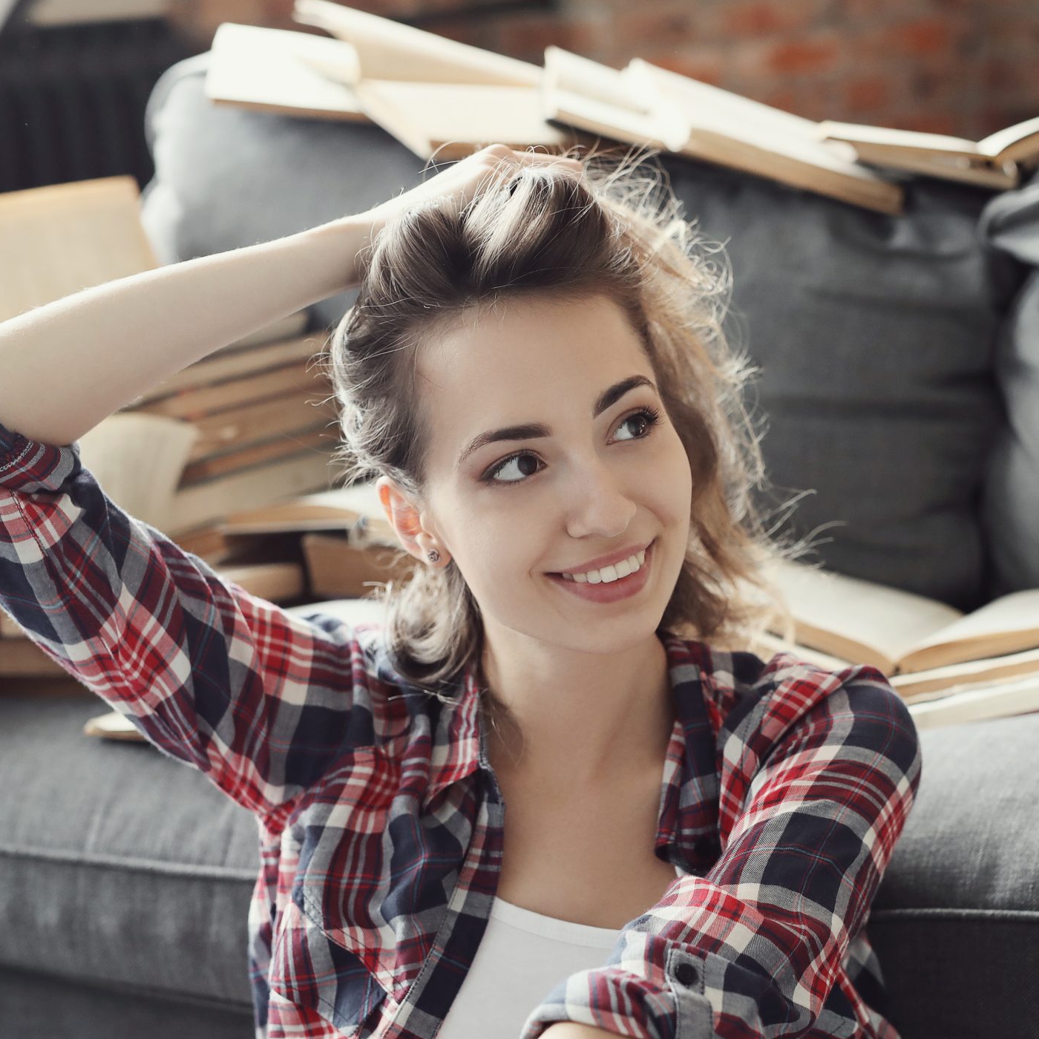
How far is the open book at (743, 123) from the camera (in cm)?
166.3
